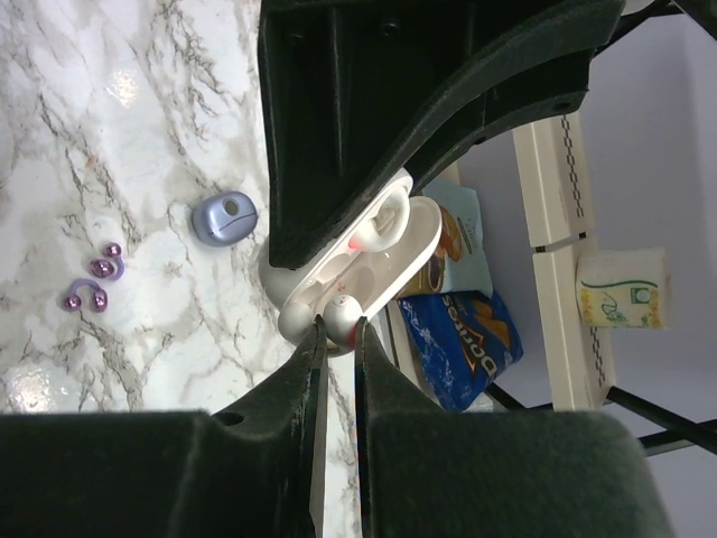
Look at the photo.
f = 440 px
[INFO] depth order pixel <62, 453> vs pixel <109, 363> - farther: pixel <109, 363>
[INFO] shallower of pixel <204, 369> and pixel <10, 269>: pixel <10, 269>
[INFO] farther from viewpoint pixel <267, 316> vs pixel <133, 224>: pixel <267, 316>
